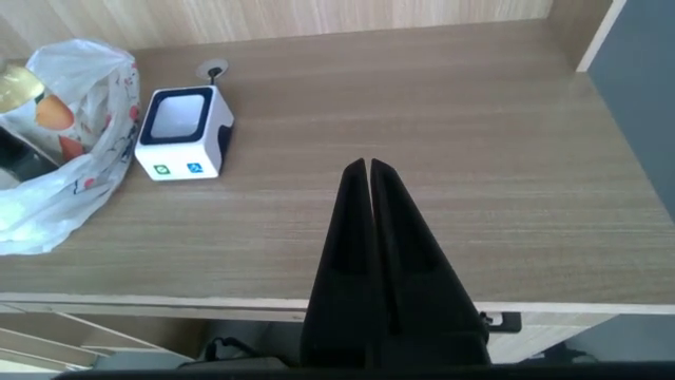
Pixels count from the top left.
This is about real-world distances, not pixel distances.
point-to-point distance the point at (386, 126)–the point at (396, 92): 7cm
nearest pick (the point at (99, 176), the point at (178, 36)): the point at (99, 176)
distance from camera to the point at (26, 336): 81cm
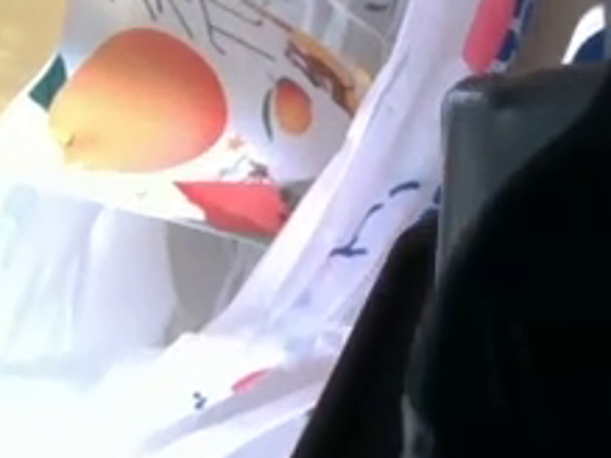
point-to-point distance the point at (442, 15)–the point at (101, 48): 8cm
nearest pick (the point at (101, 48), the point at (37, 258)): the point at (101, 48)
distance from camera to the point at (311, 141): 27cm
